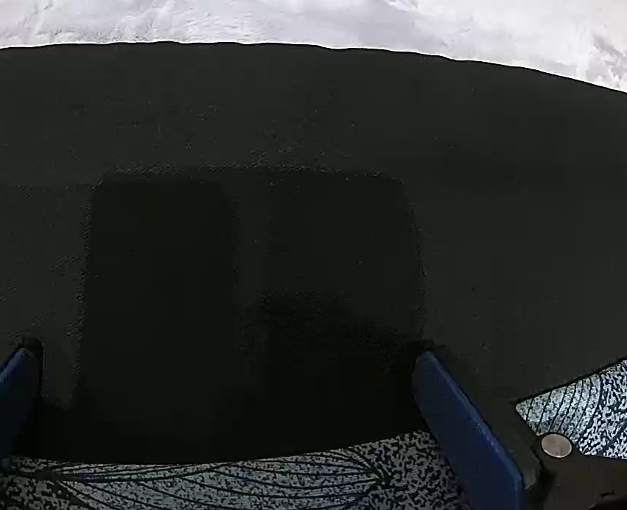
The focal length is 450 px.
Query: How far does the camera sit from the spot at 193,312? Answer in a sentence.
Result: From the viewpoint of this photo, the spot at 193,312 is 10.4 cm away.
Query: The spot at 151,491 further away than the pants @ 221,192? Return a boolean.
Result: false
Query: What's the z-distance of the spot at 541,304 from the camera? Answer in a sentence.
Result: The spot at 541,304 lies at roughly 12.2 cm from the camera.
